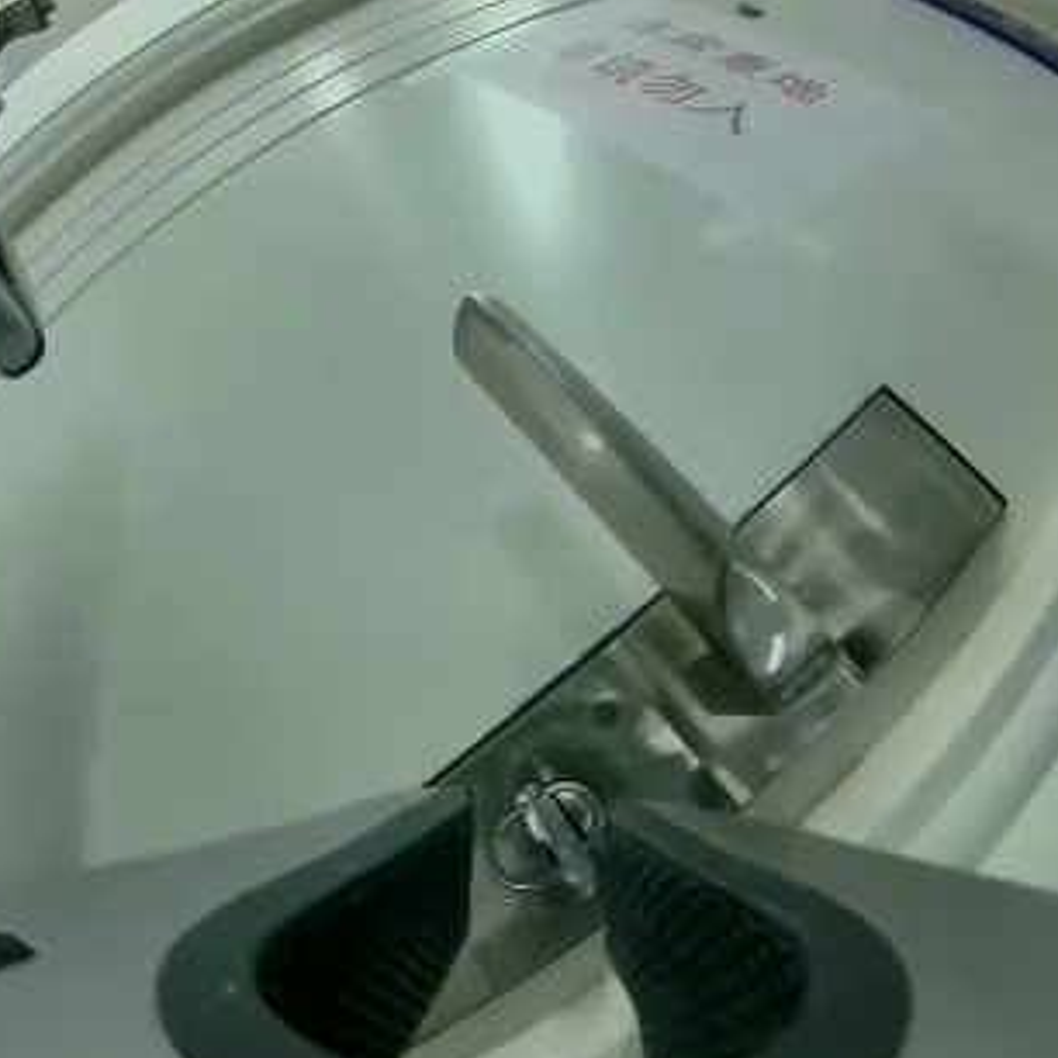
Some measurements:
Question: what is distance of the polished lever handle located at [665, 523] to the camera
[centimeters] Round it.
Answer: 12 centimeters or so.

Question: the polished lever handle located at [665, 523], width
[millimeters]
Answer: Something like 21 millimeters.

